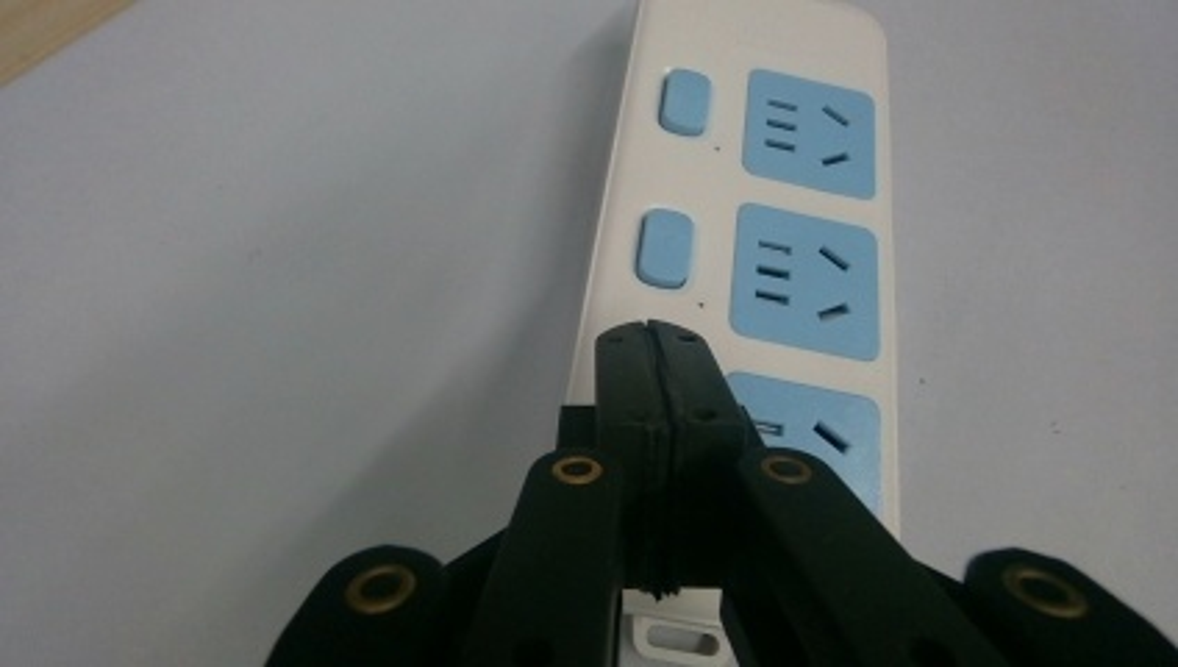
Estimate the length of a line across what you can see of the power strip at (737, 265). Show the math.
True span ≈ 7.1 cm
Edges: (593, 265), (893, 265)
Span in the image = 893 - 593 = 300 px
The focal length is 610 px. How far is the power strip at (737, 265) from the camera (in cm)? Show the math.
Depth = focal length × true span / span in the image = 610 × 7.1 / 300 = 14.4 cm
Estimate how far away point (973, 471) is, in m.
0.158
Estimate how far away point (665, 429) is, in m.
0.078
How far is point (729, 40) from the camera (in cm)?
15.8
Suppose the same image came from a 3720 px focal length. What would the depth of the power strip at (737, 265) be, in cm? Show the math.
Depth = focal length × true span / span in the image = 3720 × 7.1 / 300 = 88.0 cm
